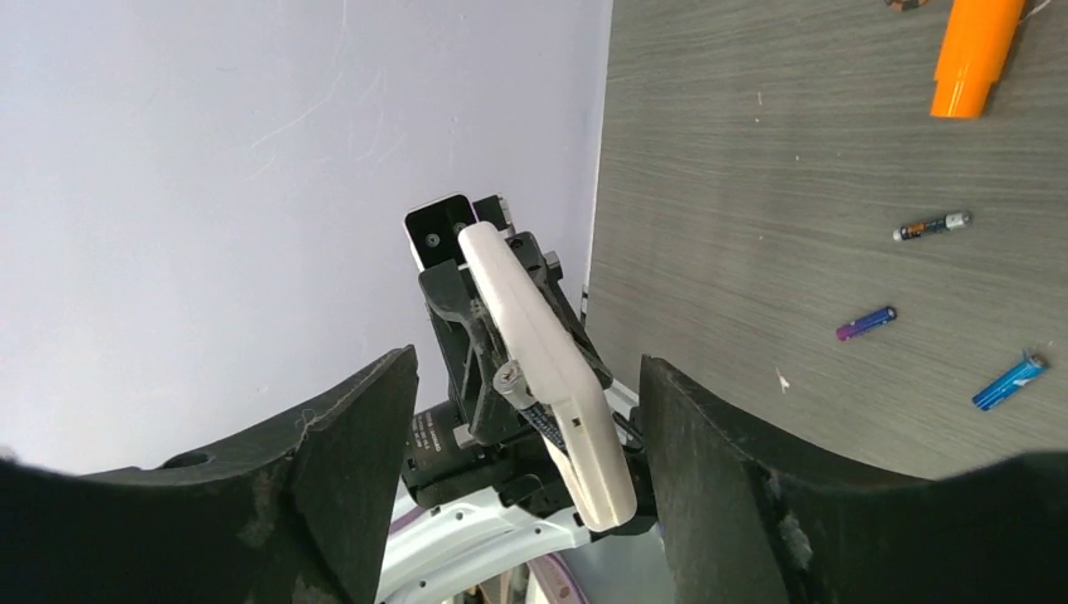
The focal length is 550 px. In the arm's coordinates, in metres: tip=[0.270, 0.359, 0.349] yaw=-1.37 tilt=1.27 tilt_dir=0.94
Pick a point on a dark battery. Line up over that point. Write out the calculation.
Dark battery: pixel (514, 380)
Spot straight below the gripper: (525, 365)
Gap right in the picture ≈ 0.004 m
Gap up in the picture ≈ -0.003 m
Picture right, in the arm's axes = (cos(yaw), sin(yaw)) = (cos(-1.37), sin(-1.37)) = (0.199, -0.980)
Picture up, in the arm's axes = (-sin(yaw), cos(yaw)) = (0.980, 0.199)
Move = gap right × picture right + gap up × picture up = 0.004 × (0.199, -0.980) + (-0.003) × (0.980, 0.199) = (-0.002, -0.005) m
New position = tip + move = (0.270, 0.359) + (-0.002, -0.005) = (0.268, 0.354) m
Length of the move = √((-0.002)² + (-0.005)²) = 0.005 m
Lined up before moving (within 0.02 m)? 0.005 < 0.02, so yes
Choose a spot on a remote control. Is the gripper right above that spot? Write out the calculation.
Remote control: pixel (554, 365)
Spot straight below the gripper: (525, 365)
Gap right in the picture ≈ 0.014 m
Gap up in the picture ≈ 0.003 m
Picture right, in the arm's axes = (cos(yaw), sin(yaw)) = (cos(-1.37), sin(-1.37)) = (0.199, -0.980)
Picture up, in the arm's axes = (-sin(yaw), cos(yaw)) = (0.980, 0.199)
Move = gap right × picture right + gap up × picture up = 0.014 × (0.199, -0.980) + 0.003 × (0.980, 0.199) = (0.006, -0.013) m
New position = tip + move = (0.270, 0.359) + (0.006, -0.013) = (0.276, 0.346) m
Length of the move = √(0.006² + (-0.013)²) = 0.014 m
Lined up (within 0.02 m)? 0.014 < 0.02, so yes
